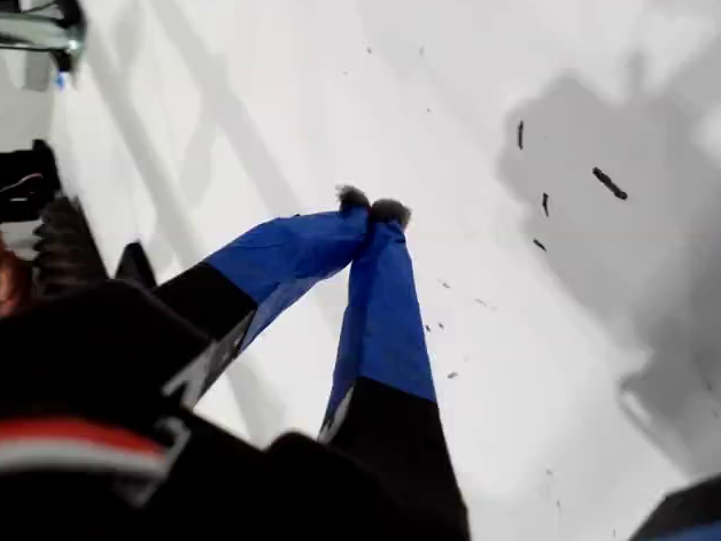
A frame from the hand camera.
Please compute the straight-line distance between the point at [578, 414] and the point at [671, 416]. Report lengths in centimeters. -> about 3.8 centimeters
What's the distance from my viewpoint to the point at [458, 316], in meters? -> about 0.277 meters
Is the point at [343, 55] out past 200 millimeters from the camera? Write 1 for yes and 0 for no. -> 1
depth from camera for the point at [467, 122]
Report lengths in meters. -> about 0.255 meters
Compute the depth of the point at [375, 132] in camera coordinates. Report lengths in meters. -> about 0.302 meters
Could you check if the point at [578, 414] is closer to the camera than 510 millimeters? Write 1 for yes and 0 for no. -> 1
